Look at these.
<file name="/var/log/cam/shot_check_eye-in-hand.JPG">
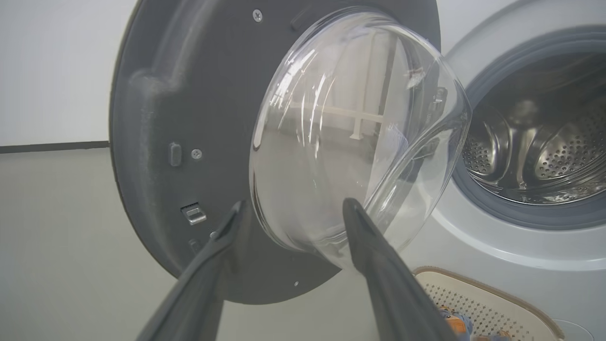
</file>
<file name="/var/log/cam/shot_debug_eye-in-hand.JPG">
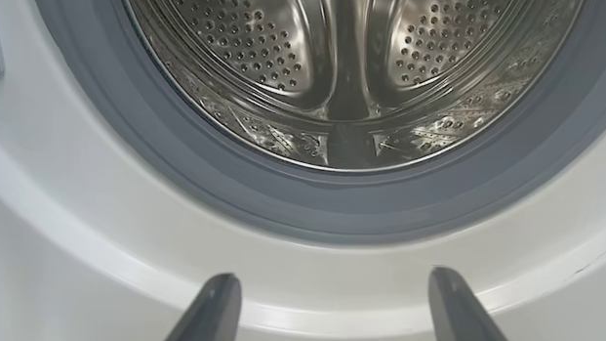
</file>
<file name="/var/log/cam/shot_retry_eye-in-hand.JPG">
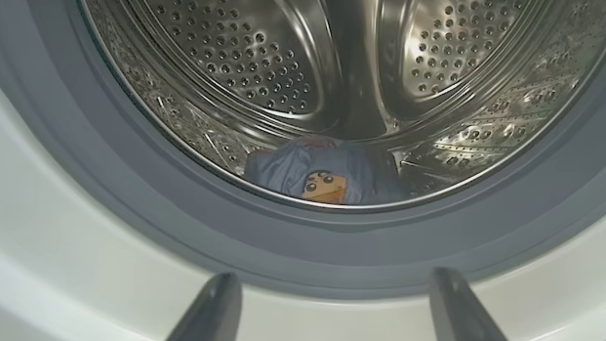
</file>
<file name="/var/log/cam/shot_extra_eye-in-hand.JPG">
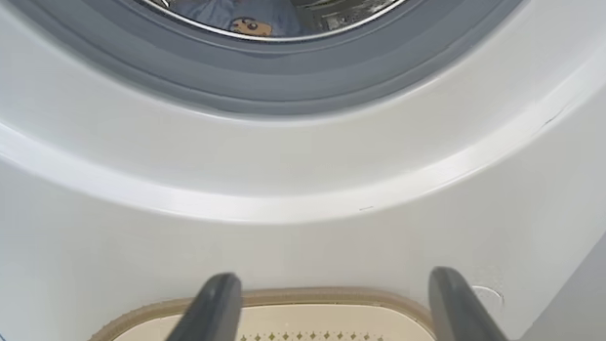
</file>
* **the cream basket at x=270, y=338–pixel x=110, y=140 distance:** 216 millimetres
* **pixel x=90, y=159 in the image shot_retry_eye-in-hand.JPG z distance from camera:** 215 millimetres
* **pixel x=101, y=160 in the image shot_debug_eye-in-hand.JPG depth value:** 284 millimetres
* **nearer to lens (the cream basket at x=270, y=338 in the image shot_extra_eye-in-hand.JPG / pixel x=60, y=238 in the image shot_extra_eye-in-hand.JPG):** Pixel x=60, y=238 in the image shot_extra_eye-in-hand.JPG
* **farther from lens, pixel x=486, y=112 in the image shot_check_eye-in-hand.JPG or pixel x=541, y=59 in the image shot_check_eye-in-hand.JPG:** Pixel x=486, y=112 in the image shot_check_eye-in-hand.JPG
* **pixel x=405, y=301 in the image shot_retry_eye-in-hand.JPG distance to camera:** 275 millimetres
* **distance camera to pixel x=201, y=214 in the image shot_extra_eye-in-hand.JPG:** 329 millimetres
